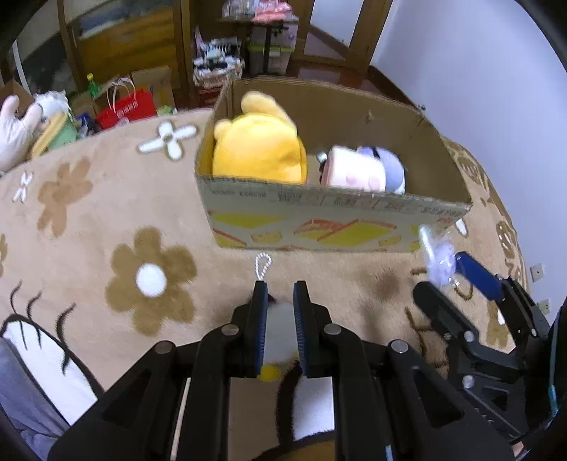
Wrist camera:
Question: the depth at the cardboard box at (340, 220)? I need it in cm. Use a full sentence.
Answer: The cardboard box at (340, 220) is at a depth of 16.7 centimeters.

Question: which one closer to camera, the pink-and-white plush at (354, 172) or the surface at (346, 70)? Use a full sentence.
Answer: Between the pink-and-white plush at (354, 172) and the surface at (346, 70), the one that comes first in depth is the pink-and-white plush at (354, 172).

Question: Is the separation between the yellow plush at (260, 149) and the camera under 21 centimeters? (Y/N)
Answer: Y

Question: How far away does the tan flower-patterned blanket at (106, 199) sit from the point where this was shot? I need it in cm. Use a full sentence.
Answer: Seen from the camera, the tan flower-patterned blanket at (106, 199) lies at a depth of 22.5 centimeters.

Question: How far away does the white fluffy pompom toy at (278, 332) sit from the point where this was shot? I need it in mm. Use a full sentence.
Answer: Along the camera's viewing axis, the white fluffy pompom toy at (278, 332) is 190 millimeters out.

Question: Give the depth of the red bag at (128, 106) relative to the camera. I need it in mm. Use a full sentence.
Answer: Relative to the camera, the red bag at (128, 106) sits at a depth of 563 millimeters.

